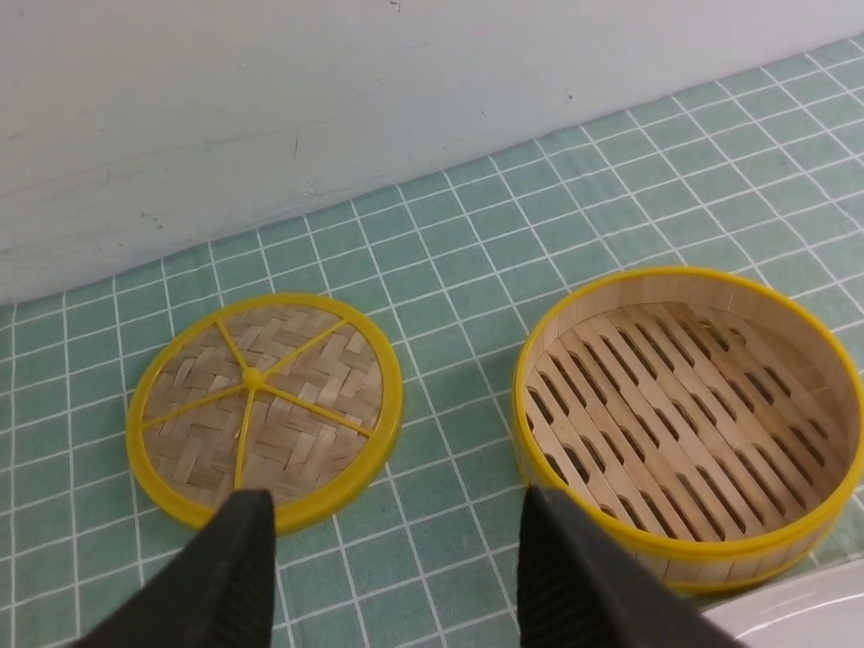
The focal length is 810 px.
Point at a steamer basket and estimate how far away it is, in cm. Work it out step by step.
Pixel: (691, 540)
Edge pixels: (548, 312), (836, 519)
Span in pixels = sqrt((836 - 548)^2 + (519 - 312)^2) = 355 px
True span: about 23.1 cm
Distance = focal length * true span / span in pixels = 810 * 23.1 / 355 = 52.7 cm
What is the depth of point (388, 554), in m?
0.588
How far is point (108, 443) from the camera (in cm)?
69.3
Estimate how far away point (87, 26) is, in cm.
61.4
